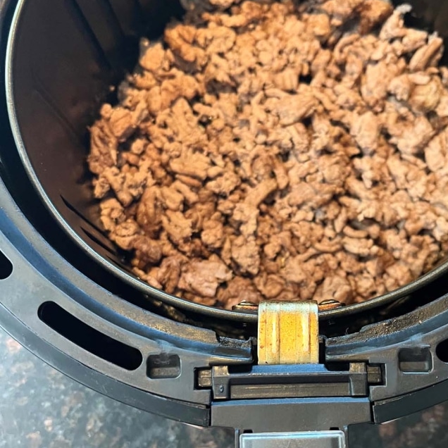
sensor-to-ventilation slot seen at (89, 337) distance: 304 mm
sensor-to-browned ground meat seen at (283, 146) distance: 397 mm
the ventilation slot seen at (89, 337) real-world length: 43 mm
